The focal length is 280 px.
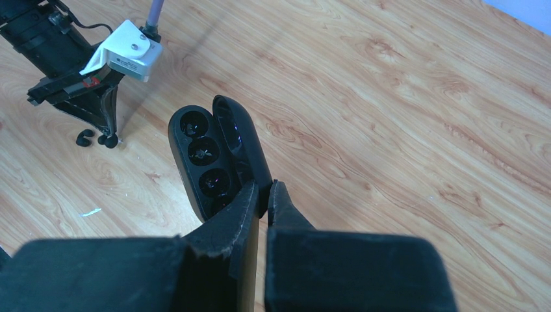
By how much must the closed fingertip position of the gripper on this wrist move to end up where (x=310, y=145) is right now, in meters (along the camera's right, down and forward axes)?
(0.059, -0.030, 0.238)

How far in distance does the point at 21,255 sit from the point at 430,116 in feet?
1.431

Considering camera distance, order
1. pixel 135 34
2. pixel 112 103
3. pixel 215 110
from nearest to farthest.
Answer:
pixel 215 110 < pixel 135 34 < pixel 112 103

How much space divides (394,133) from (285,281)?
392mm

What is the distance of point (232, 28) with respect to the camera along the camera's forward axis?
0.432 m

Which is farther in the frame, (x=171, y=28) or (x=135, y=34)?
(x=171, y=28)

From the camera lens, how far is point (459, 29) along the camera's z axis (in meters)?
0.409

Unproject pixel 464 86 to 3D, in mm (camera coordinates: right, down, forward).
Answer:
(272, -96, 391)

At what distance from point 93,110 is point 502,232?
537 mm

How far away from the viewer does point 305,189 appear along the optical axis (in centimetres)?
37.6

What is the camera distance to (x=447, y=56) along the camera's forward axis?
401 mm

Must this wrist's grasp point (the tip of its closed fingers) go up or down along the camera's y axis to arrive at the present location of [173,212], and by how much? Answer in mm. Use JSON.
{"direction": "down", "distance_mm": 61}

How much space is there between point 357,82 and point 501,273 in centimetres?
30.4

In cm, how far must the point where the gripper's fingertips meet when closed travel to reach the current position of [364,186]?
25.8

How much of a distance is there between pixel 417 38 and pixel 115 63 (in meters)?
0.403

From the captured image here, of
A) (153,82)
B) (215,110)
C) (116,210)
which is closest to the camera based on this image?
(215,110)

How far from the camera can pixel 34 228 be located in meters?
0.387

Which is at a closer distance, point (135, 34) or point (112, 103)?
point (135, 34)

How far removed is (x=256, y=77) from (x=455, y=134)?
0.288 m

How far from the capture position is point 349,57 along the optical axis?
410 millimetres

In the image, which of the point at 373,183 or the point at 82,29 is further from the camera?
the point at 82,29

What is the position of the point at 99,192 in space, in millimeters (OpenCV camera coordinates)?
(-245, 54, 392)

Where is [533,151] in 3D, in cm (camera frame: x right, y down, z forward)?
(34.6, -0.3, 36.7)

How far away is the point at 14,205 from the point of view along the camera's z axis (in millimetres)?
395

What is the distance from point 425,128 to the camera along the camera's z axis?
0.382 metres

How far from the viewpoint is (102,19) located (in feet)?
1.478

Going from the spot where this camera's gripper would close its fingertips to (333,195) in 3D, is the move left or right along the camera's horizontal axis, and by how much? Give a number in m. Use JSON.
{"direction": "right", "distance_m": 0.087}
